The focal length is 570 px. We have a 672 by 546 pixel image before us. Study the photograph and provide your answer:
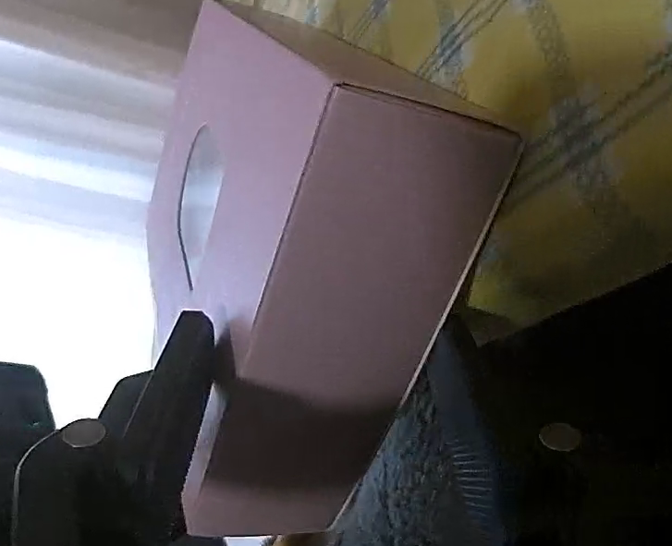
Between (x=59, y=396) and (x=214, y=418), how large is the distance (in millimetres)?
689

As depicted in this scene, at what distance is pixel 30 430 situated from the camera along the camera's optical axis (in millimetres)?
213

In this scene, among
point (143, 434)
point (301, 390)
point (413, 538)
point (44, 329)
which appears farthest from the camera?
point (44, 329)

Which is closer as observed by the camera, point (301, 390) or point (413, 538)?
point (301, 390)

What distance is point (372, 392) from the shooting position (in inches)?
4.55

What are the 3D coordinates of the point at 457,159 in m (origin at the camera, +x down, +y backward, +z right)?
(-0.019, -0.093, 0.021)

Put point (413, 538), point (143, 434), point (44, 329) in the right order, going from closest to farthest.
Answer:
point (143, 434)
point (413, 538)
point (44, 329)

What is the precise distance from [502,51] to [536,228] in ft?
0.146

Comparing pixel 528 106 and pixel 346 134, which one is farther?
pixel 528 106

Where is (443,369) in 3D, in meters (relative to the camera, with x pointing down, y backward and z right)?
(0.019, -0.106, 0.020)

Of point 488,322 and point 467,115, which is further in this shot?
point 488,322

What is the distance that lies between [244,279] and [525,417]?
57 mm

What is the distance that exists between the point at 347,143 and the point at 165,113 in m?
0.659

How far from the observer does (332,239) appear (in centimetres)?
9.6

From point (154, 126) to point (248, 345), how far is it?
0.652m

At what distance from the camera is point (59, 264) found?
677mm

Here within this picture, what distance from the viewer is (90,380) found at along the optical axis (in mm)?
712

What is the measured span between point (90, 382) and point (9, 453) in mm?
560

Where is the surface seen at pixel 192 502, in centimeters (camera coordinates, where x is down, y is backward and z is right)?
(5.5, -12.4, -3.3)

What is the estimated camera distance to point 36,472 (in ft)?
0.235

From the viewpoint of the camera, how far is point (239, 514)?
0.424ft

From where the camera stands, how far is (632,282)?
9.3cm

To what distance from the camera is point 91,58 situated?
603 millimetres
